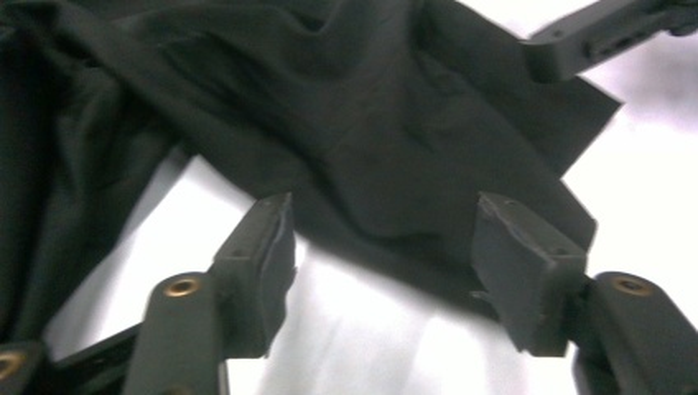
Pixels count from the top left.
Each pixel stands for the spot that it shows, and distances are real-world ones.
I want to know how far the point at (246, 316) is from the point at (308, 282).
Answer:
3.8 cm
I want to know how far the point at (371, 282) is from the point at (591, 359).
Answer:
5.4 cm
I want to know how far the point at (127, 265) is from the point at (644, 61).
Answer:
27.7 cm
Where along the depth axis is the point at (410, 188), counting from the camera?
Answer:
13.1 cm
